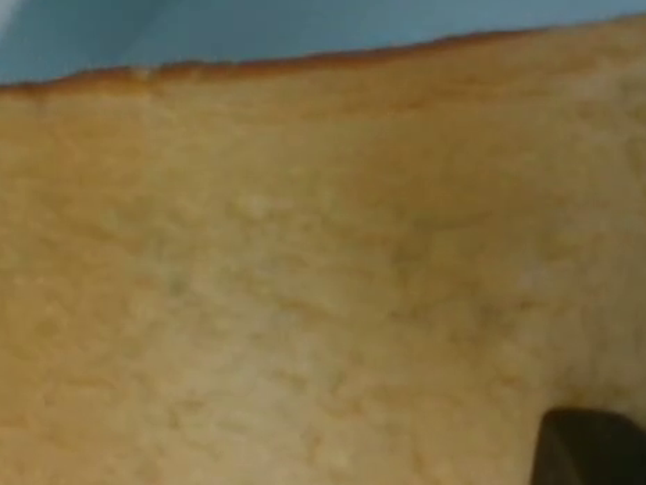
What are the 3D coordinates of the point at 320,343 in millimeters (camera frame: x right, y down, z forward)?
(0, 9, 111)

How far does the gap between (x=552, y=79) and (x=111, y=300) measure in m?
0.044

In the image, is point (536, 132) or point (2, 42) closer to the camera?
point (536, 132)

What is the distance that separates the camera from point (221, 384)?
0.114m

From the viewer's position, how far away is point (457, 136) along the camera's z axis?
4.19 inches

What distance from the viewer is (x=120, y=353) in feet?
0.383

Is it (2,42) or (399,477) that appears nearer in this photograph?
(399,477)

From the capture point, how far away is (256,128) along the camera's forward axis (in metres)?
0.112

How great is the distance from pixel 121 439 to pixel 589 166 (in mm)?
49

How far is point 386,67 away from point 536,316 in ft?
0.080

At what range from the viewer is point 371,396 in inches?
4.33

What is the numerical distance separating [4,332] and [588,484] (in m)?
0.055

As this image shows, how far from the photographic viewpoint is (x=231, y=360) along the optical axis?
0.113 m

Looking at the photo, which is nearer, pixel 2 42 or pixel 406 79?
pixel 406 79

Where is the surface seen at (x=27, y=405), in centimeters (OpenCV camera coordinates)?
(-2.9, 1.6, 12.0)

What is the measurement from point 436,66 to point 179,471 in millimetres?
44

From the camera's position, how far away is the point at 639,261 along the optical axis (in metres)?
0.103

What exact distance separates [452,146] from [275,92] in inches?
0.65

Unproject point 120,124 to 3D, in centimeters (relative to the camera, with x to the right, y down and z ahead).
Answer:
(-1.9, -1.1, 11.6)

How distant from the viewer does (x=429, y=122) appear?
4.22 inches

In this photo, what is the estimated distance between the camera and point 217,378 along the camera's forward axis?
11.4 centimetres
